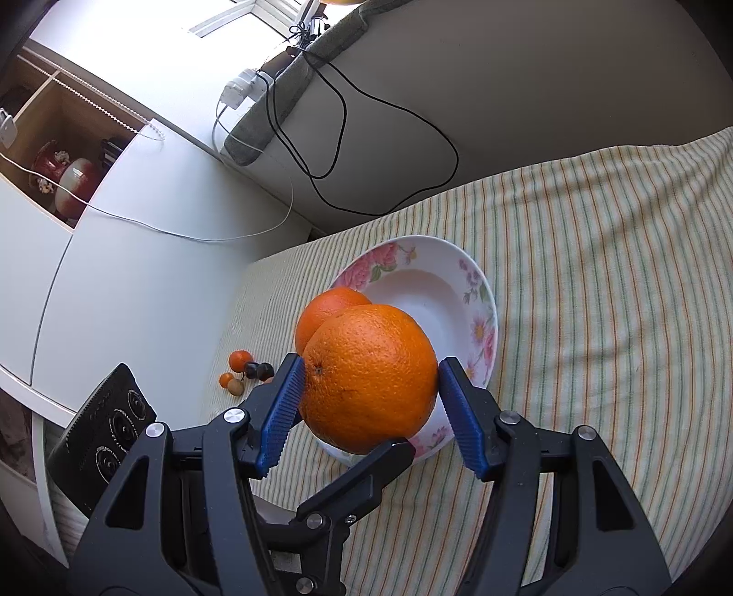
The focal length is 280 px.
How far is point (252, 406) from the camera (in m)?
0.080
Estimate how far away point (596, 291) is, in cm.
13.1
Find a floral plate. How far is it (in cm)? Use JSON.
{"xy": [423, 276], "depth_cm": 21.3}
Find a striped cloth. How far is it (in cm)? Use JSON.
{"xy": [604, 253], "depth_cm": 13.3}
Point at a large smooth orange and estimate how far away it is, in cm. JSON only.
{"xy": [329, 303], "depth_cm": 20.1}
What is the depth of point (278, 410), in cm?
8.2
